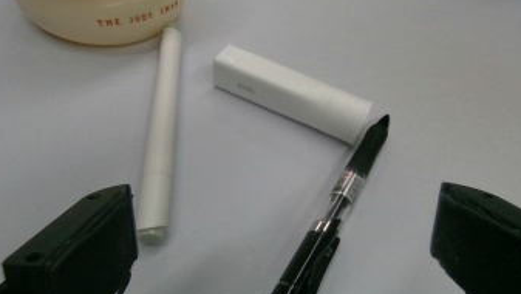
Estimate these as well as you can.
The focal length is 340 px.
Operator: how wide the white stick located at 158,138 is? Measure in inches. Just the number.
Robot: 0.5
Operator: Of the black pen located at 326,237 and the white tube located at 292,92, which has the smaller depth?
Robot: black pen
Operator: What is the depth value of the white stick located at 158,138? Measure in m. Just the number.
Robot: 0.166
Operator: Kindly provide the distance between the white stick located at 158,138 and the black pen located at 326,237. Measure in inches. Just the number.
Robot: 3.7
